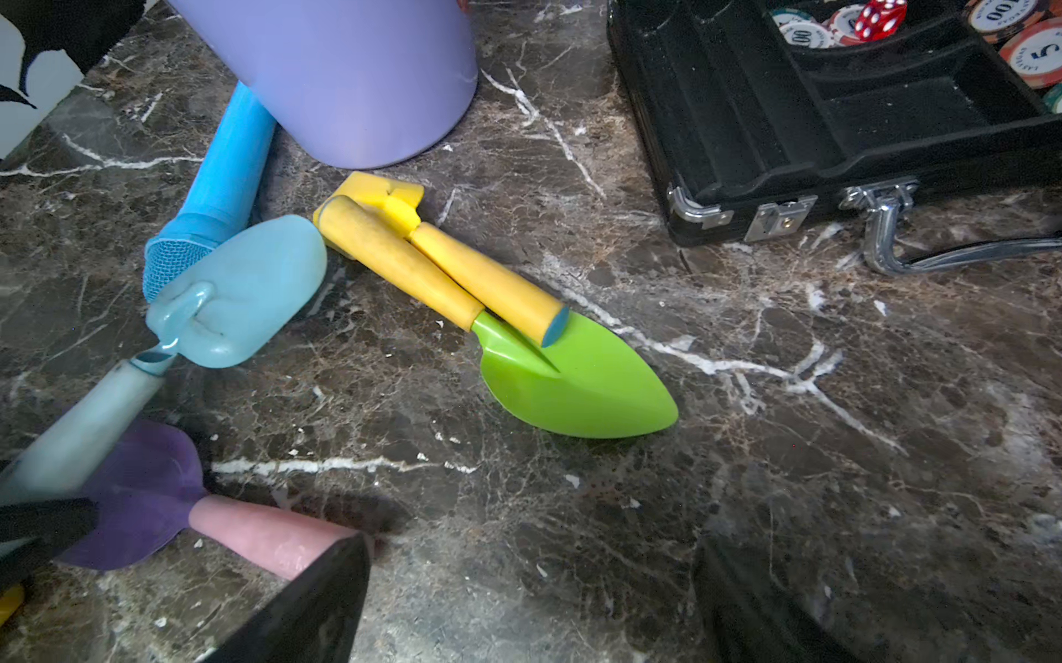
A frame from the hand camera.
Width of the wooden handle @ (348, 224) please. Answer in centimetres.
2.3
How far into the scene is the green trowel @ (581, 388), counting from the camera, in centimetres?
19.3
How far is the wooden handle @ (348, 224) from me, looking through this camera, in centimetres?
21.8
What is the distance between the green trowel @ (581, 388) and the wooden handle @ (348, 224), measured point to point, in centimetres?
16.0
